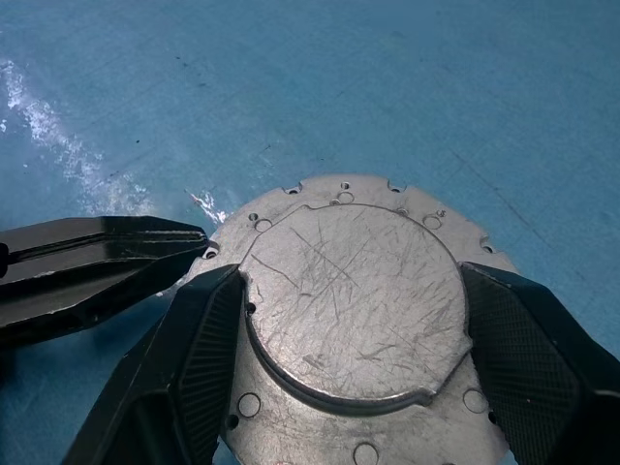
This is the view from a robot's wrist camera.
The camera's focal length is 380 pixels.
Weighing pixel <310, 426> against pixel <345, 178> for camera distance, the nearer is pixel <310, 426>.
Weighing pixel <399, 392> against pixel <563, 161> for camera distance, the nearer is pixel <399, 392>.
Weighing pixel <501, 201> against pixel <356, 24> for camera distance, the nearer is pixel <501, 201>.
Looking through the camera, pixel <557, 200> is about 167 mm away.
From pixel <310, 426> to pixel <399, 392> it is 20 mm.
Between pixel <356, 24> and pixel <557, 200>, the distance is 145 mm.
